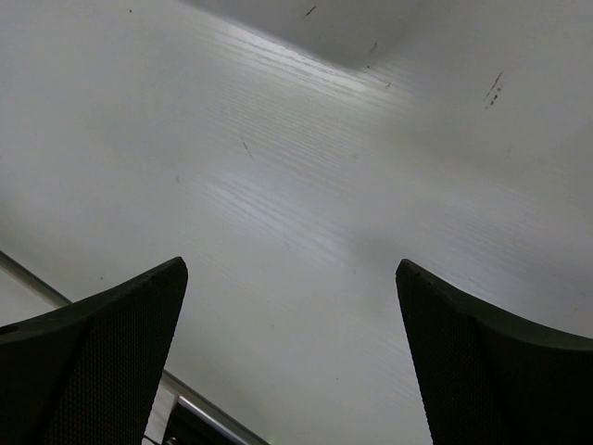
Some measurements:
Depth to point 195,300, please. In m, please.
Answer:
0.323 meters.
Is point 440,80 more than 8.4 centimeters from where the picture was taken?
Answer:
Yes
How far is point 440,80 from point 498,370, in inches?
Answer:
That's roughly 7.0 inches.
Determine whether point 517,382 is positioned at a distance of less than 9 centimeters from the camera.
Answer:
Yes
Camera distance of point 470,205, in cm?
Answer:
It's roughly 21.5 centimeters from the lens.
